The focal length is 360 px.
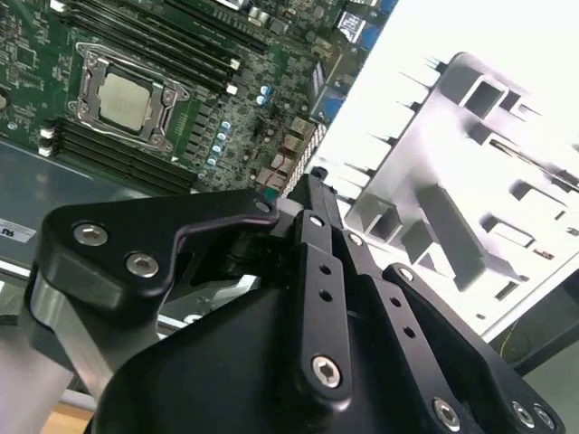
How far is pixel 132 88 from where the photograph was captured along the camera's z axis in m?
0.319

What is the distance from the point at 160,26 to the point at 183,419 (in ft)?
1.050

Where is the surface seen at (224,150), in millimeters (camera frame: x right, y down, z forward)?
(-63, -63, 355)

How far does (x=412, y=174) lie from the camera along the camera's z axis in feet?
1.232

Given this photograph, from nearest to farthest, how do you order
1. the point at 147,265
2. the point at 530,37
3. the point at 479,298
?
the point at 147,265
the point at 530,37
the point at 479,298

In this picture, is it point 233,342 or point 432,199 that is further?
point 432,199

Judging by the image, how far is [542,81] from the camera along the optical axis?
326 millimetres

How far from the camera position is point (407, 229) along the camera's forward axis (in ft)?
1.355

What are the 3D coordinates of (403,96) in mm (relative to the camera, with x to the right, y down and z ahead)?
(110, -112, 339)

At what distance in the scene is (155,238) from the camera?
0.082 m

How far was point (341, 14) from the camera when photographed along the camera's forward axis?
0.936 ft

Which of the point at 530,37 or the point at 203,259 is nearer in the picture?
the point at 203,259

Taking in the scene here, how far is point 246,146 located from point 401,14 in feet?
0.709

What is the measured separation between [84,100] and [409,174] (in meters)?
0.325

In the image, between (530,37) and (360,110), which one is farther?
(530,37)

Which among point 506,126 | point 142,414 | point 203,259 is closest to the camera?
point 142,414

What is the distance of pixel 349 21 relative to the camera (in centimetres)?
27.9

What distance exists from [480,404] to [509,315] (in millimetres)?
485

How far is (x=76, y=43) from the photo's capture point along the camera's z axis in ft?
1.007

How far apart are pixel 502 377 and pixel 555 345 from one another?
2.084 meters

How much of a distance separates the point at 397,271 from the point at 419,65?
0.883 ft

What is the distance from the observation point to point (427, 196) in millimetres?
387

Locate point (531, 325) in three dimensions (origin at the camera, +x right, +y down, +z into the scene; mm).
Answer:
(1119, 510, 1630)
